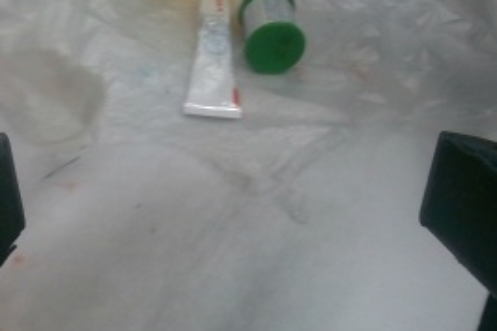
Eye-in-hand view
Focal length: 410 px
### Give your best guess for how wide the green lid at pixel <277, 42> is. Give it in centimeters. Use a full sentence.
The estimated width of the green lid at pixel <277, 42> is 3.7 cm.

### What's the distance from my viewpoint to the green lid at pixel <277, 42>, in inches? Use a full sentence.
In this image, the depth of the green lid at pixel <277, 42> is roughly 10.0 in.

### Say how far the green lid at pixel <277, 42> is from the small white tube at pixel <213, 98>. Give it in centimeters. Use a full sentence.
The direct distance between the green lid at pixel <277, 42> and the small white tube at pixel <213, 98> works out to 5.5 cm.

